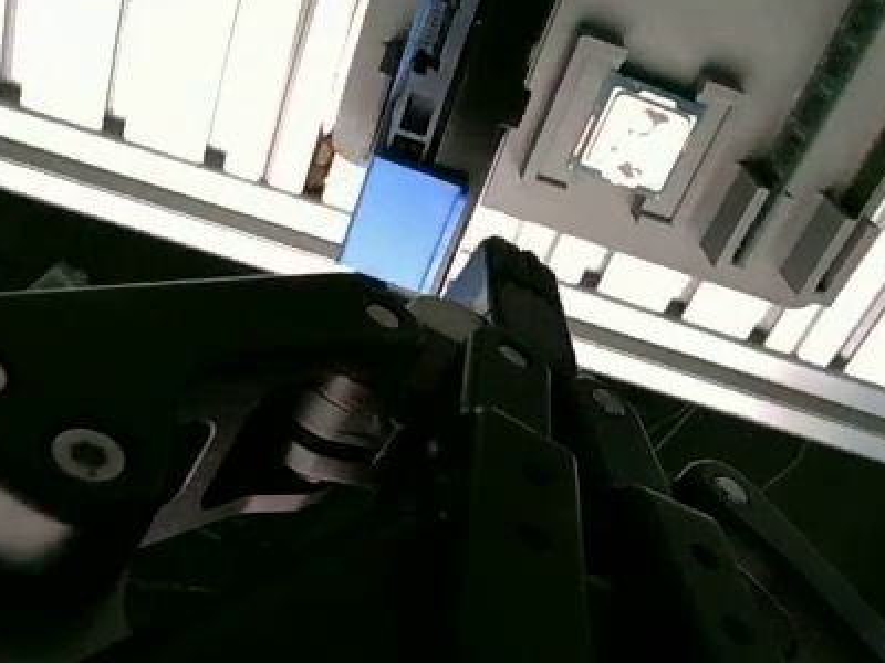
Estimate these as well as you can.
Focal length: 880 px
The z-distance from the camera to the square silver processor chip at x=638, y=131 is three hundred thirteen millimetres.
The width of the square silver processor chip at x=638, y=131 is thirty-four millimetres.
